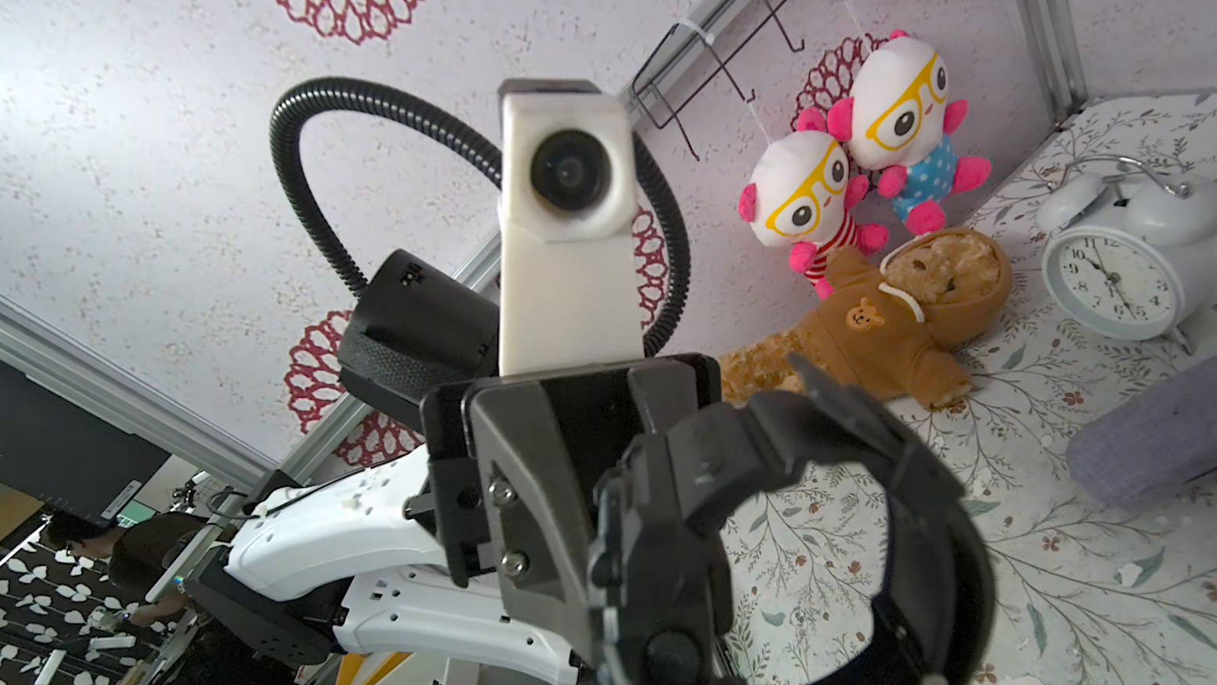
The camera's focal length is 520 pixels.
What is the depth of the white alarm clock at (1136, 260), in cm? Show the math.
True span ≈ 12.9 cm
Endpoints: (1115, 337), (1161, 174)
Apparent span = sqrt((1161 - 1115)^2 + (337 - 174)^2) = 169 px
Distance = focal length * true span / apparent span = 520 * 12.9 / 169 = 39.7 cm
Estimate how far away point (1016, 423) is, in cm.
45.3
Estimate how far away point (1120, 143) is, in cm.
56.1
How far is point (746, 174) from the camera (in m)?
0.615
